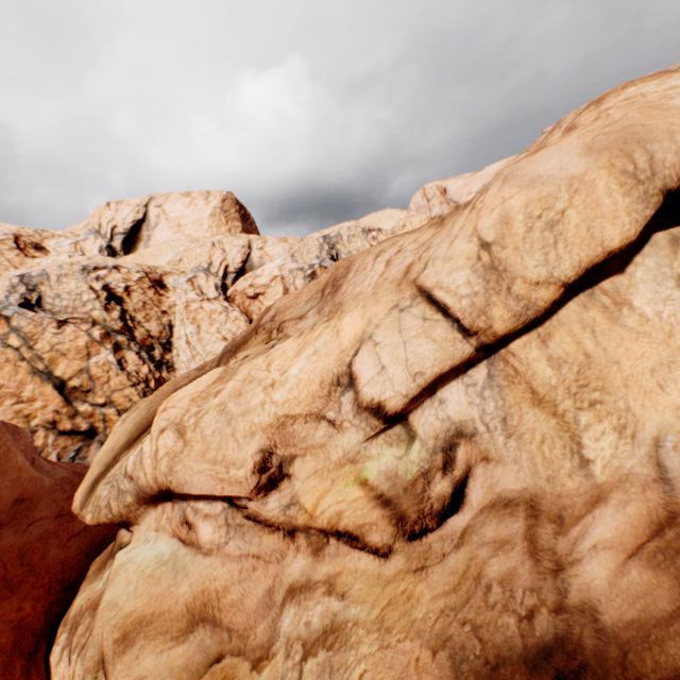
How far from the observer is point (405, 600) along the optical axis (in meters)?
6.27

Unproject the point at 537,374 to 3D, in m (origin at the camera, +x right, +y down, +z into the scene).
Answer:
(3.55, 0.62, 6.12)

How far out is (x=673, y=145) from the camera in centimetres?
606

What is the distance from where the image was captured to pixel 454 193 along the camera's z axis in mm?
44656

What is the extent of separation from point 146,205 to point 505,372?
259 ft

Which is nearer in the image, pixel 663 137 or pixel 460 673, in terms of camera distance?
pixel 460 673

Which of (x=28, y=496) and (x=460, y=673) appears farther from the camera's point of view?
(x=28, y=496)

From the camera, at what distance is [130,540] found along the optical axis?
9328mm

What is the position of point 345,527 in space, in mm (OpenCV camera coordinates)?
(114, 3650, 6617)

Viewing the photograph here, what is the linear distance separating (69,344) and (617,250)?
33793 millimetres

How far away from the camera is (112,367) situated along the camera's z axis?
28.0 metres

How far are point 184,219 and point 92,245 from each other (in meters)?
18.2

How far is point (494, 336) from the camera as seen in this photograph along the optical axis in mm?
6340

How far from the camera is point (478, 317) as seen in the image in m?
6.39

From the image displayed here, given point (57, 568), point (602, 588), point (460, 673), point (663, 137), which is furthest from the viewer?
point (57, 568)

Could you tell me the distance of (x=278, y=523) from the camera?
22.5 feet

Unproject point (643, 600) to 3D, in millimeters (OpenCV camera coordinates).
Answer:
(4468, 3842, 5008)

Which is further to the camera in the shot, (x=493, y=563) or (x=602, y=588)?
(x=493, y=563)

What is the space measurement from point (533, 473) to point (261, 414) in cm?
507

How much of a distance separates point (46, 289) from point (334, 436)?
33065 mm

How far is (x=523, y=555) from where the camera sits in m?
5.97

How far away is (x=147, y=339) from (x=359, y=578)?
31.0 meters

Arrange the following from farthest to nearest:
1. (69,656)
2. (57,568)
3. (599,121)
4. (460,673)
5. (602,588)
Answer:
1. (57,568)
2. (69,656)
3. (599,121)
4. (460,673)
5. (602,588)
